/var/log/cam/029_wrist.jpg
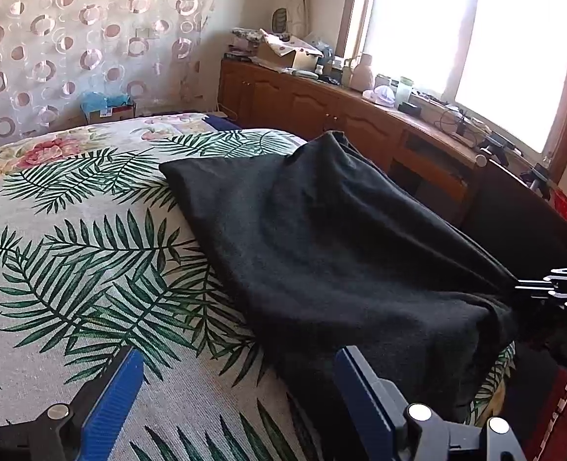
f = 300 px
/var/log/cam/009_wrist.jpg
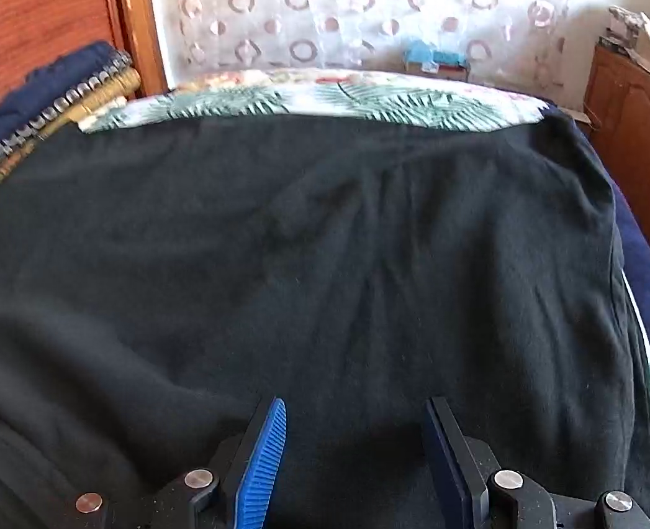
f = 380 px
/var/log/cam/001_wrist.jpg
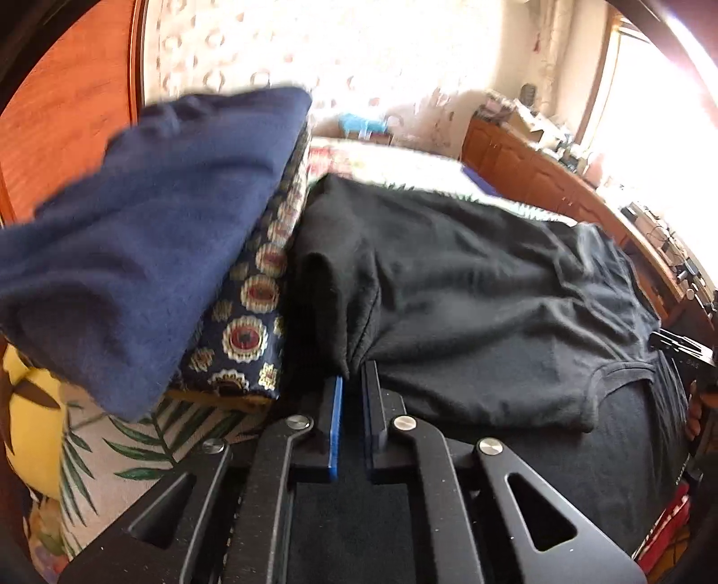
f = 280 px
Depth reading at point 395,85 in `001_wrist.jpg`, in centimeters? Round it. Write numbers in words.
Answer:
One hundred forty-one centimetres
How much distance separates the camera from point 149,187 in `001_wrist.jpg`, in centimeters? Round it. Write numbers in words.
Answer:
Eight centimetres
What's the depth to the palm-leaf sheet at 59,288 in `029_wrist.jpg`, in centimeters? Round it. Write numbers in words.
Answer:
Sixteen centimetres
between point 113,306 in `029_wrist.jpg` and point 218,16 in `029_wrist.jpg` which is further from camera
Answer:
Point 218,16 in `029_wrist.jpg`
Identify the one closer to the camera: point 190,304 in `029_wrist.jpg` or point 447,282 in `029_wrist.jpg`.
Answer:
Point 190,304 in `029_wrist.jpg`
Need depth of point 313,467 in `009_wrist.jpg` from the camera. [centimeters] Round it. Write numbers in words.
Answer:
Eleven centimetres
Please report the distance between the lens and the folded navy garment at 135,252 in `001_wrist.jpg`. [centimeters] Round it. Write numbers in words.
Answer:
Six centimetres
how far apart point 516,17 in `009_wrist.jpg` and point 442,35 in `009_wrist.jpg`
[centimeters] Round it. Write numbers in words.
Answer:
Thirty-nine centimetres
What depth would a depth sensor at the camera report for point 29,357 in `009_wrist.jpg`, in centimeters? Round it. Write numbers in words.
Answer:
Fifteen centimetres
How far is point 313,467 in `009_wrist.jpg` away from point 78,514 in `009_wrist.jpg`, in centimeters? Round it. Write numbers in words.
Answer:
Eight centimetres
